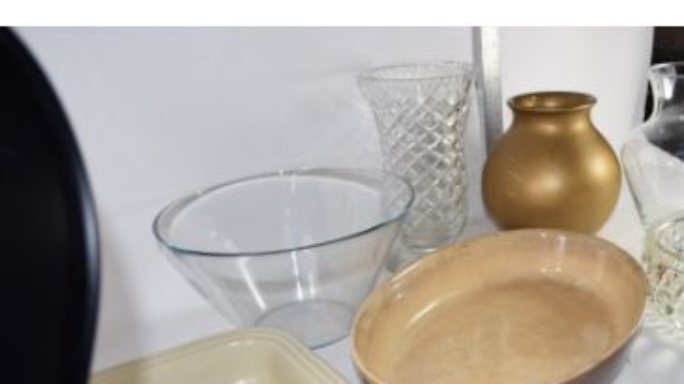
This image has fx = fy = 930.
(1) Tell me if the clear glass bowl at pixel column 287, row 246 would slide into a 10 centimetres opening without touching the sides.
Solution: no
